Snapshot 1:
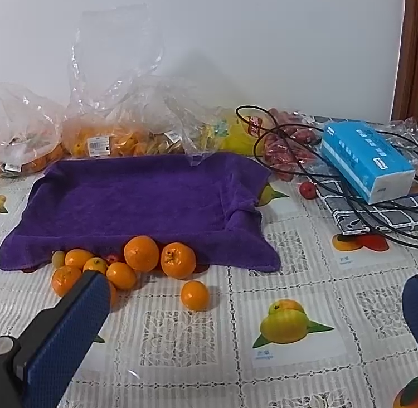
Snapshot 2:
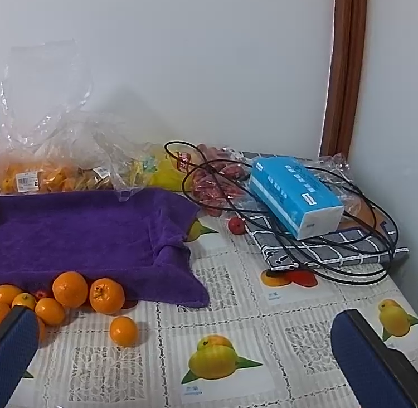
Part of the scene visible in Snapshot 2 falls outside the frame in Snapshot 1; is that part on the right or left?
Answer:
right
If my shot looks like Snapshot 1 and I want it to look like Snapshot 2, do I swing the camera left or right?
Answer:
right
